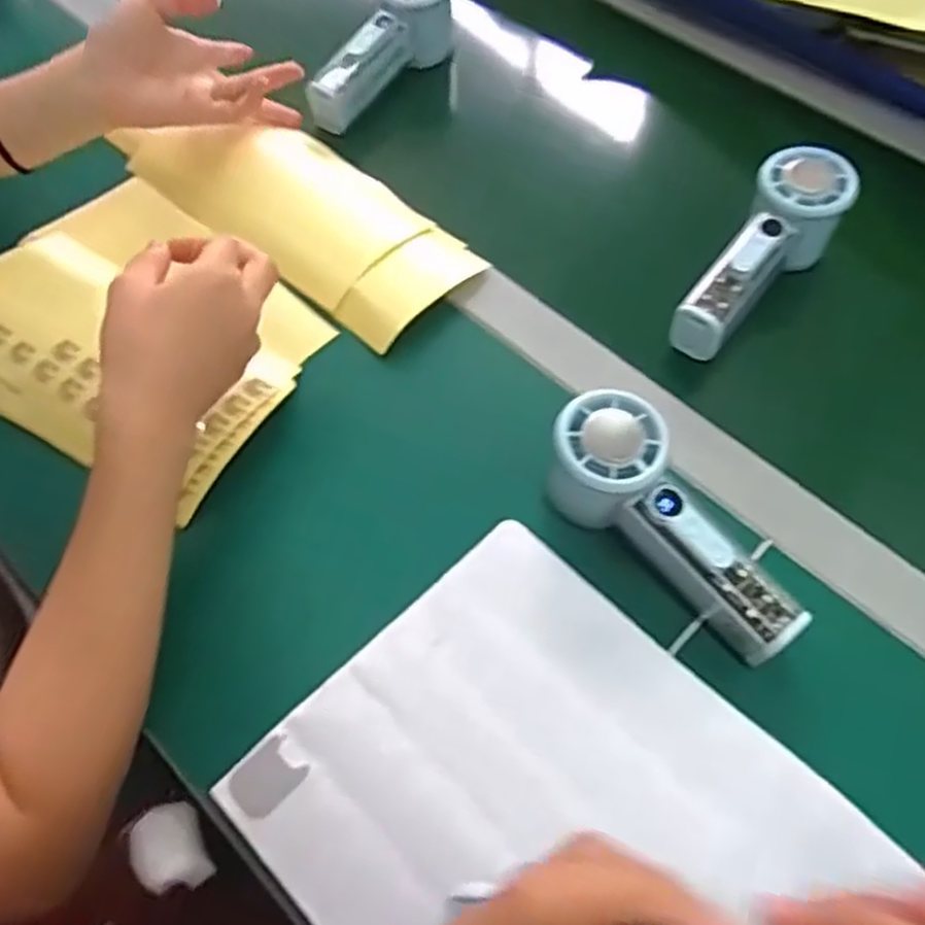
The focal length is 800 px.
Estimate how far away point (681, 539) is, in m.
0.393
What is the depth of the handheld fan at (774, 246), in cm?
50.7
